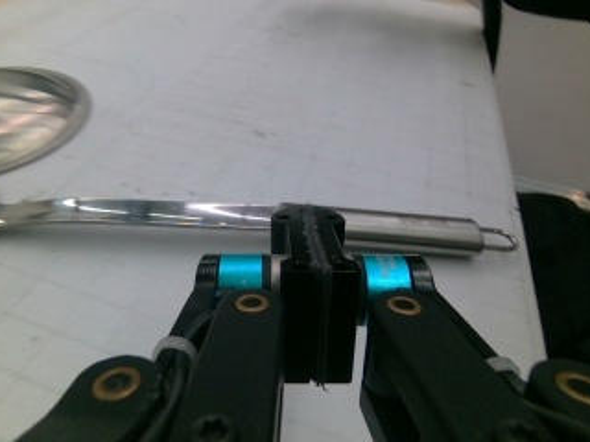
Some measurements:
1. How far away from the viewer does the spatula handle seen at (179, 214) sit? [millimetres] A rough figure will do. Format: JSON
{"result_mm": 193}
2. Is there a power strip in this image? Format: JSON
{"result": false}
